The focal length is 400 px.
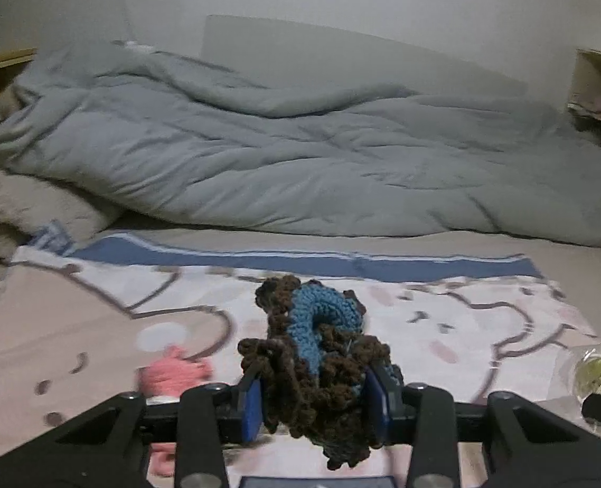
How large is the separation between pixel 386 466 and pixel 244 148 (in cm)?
62.7

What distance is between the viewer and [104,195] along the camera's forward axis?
641mm

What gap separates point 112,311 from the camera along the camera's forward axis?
47.5cm

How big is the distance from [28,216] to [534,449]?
697 mm

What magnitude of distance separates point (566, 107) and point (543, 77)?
0.18 metres

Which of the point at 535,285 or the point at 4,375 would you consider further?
the point at 535,285

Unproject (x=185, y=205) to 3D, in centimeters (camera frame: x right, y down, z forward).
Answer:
(-20.7, -7.1, 69.1)

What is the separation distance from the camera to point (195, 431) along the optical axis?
0.251ft

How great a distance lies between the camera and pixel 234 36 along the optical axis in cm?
105.2

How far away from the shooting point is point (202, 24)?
1.02 meters

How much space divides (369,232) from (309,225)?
12.3cm

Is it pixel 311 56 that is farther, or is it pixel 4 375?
pixel 311 56

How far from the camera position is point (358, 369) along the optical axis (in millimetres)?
124

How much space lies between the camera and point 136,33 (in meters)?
0.99

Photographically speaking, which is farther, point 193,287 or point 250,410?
point 193,287

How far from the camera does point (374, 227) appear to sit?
2.566 ft

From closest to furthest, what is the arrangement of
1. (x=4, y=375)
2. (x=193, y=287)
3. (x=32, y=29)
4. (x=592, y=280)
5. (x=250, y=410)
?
(x=250, y=410)
(x=4, y=375)
(x=193, y=287)
(x=592, y=280)
(x=32, y=29)

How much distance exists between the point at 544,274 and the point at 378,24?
34.98 inches

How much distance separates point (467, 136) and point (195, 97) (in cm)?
73.7

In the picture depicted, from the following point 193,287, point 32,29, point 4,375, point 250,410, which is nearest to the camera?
point 250,410

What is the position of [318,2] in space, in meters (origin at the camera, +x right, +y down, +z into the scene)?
(0.047, -0.739, 1.040)

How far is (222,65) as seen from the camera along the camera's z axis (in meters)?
1.08

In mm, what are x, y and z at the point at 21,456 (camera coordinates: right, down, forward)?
(-57, 41, 55)
